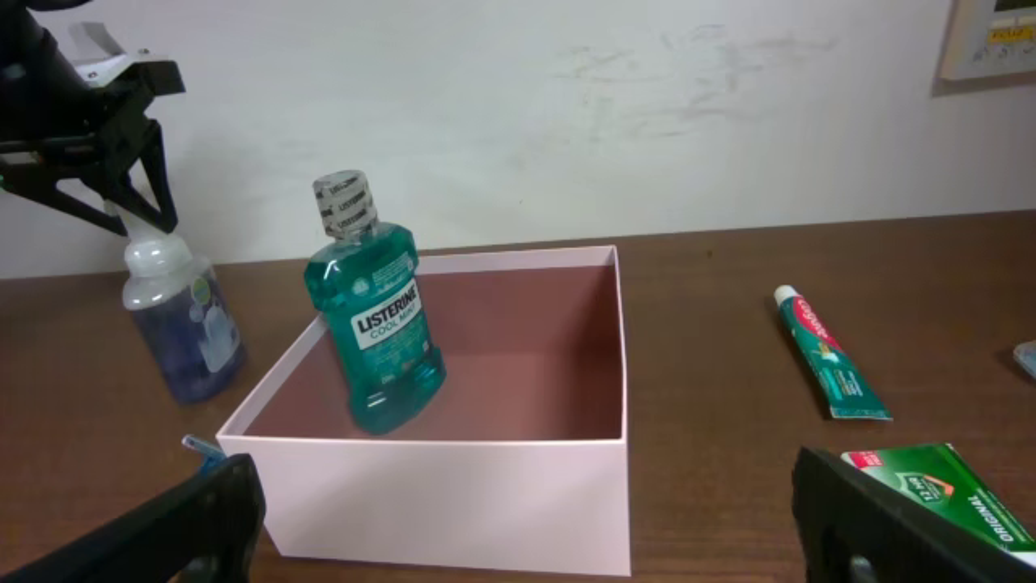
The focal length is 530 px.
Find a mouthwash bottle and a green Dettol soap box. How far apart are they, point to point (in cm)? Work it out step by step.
Mouthwash bottle: at (361, 284), depth ≈ 31.9 cm
Green Dettol soap box: at (923, 470), depth ≈ 25.5 cm
Offset across the image ≈ 30.7 cm
Depth offset = 31.9 - 25.5 = 6.4 cm
Straight-line distance = √(offset across the image² + depth offset²) = √(30.7² + 6.4²) = 31.4 cm
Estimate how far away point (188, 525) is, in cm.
7.6
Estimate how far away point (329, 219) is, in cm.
31.1
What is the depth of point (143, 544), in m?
0.067
